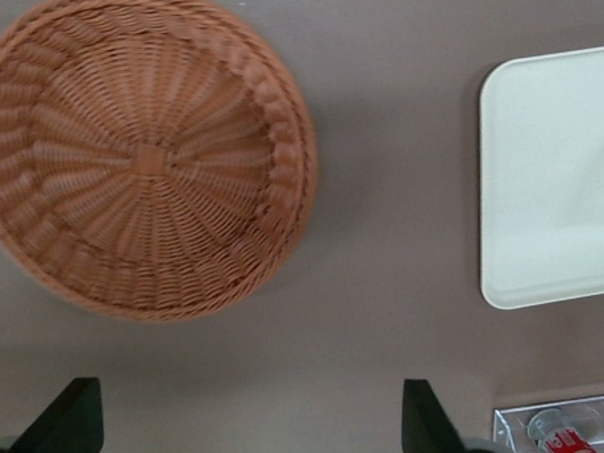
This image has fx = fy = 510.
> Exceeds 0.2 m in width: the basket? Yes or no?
yes
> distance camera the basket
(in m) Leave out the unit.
0.461
